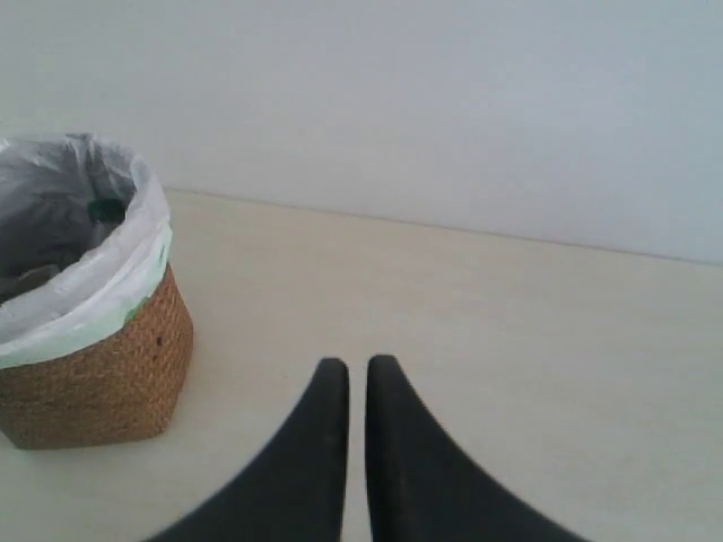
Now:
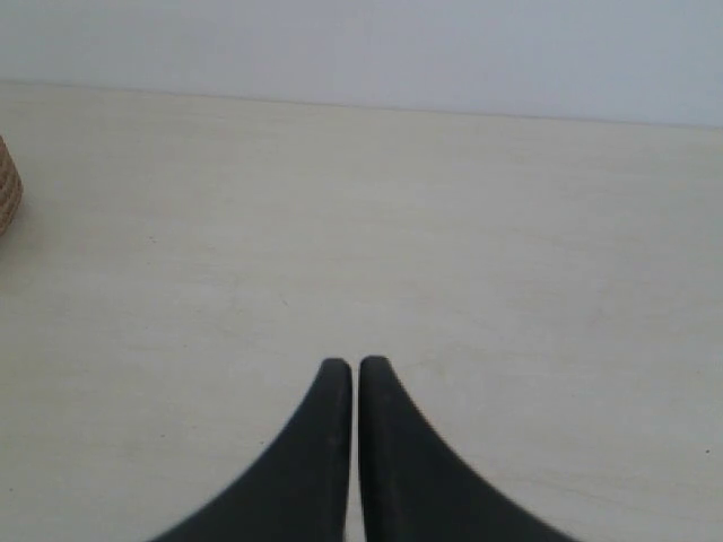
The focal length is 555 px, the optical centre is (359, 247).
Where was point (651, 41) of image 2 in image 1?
[702, 208]
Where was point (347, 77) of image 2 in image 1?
[434, 212]
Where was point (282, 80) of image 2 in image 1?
[381, 211]
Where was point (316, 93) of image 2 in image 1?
[408, 221]
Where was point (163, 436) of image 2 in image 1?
out of view
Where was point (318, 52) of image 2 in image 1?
[410, 195]
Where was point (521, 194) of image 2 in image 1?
[573, 350]
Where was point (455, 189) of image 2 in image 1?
[519, 340]
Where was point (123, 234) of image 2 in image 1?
[268, 377]
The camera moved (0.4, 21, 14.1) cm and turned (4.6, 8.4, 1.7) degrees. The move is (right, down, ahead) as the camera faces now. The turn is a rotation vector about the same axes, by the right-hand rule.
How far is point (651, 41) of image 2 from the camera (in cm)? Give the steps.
Match in image 1: (702, 208)
Lens distortion: small
With the camera's turn undone = (702, 208) rotated by (-4.6, -8.4, -1.7) degrees = (597, 246)
Shift in y = 246 - 41 = 205 px
Pixels from centre = 246 - 247 = -1 px
Depth = (focal length * move down - pixels from centre * move ahead) / shift = (555 * 21 - (-1) * 14.1) / 205 = (11655 - (-14.1)) / 205 = 11669.1 / 205 = 56.9 cm
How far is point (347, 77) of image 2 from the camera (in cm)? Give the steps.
Match in image 1: (434, 212)
Lens distortion: small
With the camera's turn undone = (434, 212) rotated by (-4.6, -8.4, -1.7) degrees = (352, 256)
Shift in y = 256 - 77 = 179 px
Pixels from centre = 256 - 247 = 9 px
Depth = (focal length * move down - pixels from centre * move ahead) / shift = (555 * 21 - 9 * 14.1) / 179 = (11655 - 126.9) / 179 = 11528.1 / 179 = 64.4 cm
